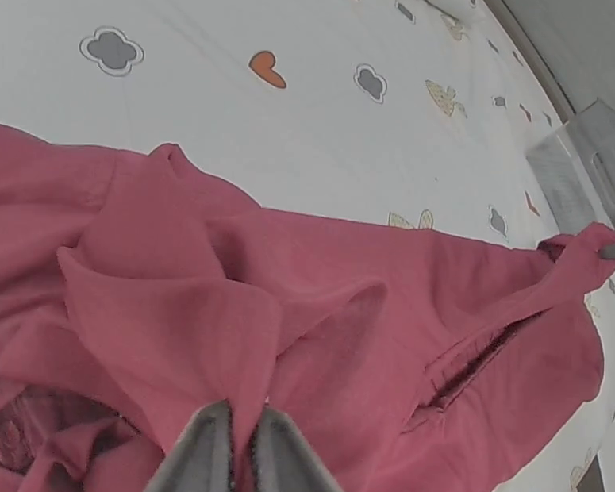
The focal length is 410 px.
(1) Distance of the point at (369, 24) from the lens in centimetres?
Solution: The range from the camera to the point at (369, 24) is 49.6 centimeters.
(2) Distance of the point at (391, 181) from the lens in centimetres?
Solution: The range from the camera to the point at (391, 181) is 38.9 centimeters.
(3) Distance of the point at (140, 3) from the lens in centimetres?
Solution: The range from the camera to the point at (140, 3) is 28.4 centimeters.
